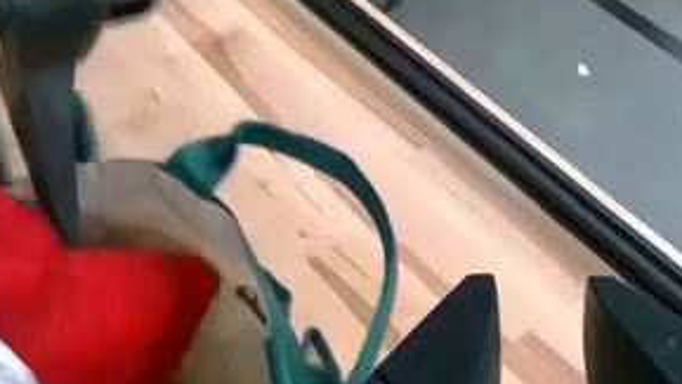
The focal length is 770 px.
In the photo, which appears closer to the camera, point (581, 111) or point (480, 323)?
point (480, 323)

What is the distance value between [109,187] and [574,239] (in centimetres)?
28.7

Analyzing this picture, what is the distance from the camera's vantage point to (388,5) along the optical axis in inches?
77.24

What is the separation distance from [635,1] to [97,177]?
2106mm

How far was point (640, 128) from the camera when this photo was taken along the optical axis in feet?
5.728

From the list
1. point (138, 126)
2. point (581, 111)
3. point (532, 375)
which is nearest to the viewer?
point (532, 375)

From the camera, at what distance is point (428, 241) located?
0.464 meters

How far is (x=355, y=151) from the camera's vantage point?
0.513 meters

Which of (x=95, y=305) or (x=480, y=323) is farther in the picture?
(x=95, y=305)

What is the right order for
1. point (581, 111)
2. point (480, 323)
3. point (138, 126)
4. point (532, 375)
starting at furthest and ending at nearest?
point (581, 111) → point (138, 126) → point (532, 375) → point (480, 323)

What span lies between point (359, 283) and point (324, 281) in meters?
0.020

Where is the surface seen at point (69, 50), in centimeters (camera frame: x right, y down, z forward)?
(-8.3, -4.5, 25.7)

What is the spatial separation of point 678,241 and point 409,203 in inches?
48.49

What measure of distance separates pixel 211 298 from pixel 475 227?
221 millimetres

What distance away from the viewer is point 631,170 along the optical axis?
165.3cm

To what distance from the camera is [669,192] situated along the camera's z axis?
5.277 ft

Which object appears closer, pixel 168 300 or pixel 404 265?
pixel 168 300

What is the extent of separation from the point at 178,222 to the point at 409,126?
271 millimetres

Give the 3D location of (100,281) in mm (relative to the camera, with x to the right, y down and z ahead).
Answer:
(-77, 29, 270)

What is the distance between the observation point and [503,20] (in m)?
2.024

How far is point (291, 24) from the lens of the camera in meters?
0.603

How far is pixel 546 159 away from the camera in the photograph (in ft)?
1.592

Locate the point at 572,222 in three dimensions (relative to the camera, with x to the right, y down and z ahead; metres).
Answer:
(0.145, 0.019, 0.463)
